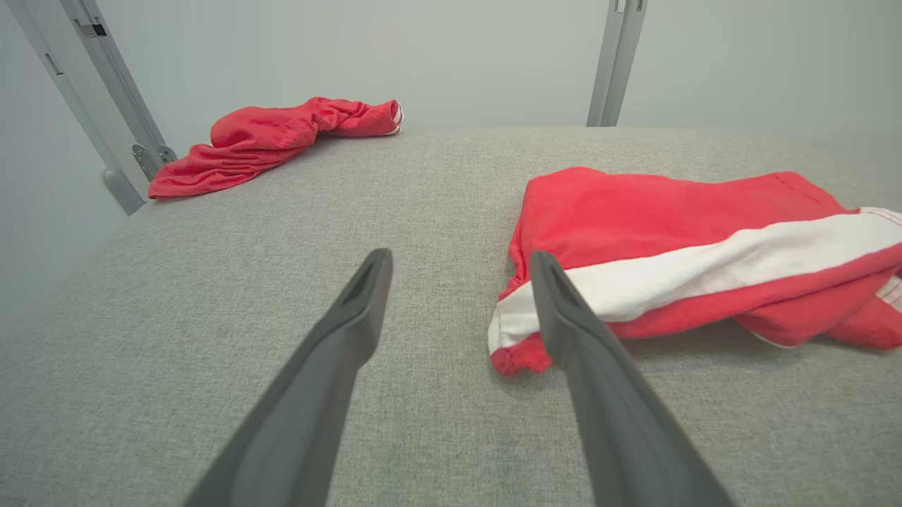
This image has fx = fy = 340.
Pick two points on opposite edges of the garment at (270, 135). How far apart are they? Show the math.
True size ≈ 26.1 cm
Edges: (157, 173), (367, 104)
Apparent size = √((367 - 157)² + (173 - 104)²) = 221 px
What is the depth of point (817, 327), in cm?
15.5
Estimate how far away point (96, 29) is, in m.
0.63
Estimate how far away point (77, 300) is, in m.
0.23
